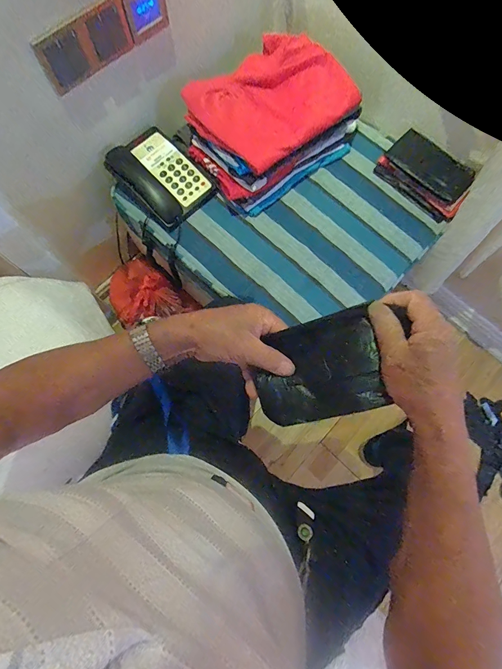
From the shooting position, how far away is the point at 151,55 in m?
0.667

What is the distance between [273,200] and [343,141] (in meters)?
0.214

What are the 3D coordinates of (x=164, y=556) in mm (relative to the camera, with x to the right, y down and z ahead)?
(-61, 157, 244)

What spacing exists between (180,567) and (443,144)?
36.56 inches

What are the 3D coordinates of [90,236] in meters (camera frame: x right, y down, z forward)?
(-0.414, -0.252, 0.891)

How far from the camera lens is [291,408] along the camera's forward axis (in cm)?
40.1

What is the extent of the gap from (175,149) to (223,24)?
0.283m

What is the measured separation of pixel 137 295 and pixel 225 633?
0.827 meters

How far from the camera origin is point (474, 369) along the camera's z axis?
3.589 feet

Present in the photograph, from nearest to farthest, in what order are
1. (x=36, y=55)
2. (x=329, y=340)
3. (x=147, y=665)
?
(x=147, y=665) → (x=329, y=340) → (x=36, y=55)

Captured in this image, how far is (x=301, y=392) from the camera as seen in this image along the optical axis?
1.295 ft

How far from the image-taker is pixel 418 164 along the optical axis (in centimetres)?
75.1

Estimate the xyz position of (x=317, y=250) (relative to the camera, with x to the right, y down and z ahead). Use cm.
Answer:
(15.3, -19.2, 78.9)

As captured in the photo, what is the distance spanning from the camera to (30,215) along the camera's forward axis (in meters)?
0.718

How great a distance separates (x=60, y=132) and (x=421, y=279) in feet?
2.674

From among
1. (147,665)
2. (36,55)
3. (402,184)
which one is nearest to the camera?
(147,665)

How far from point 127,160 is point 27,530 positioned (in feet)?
2.427

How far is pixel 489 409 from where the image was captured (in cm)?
105.7

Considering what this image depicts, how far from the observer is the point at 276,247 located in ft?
2.494

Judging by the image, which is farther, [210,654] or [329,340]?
[329,340]

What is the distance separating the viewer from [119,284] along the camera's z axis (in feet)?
3.724

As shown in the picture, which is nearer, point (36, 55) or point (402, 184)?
point (36, 55)

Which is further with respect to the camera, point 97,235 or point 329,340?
point 97,235
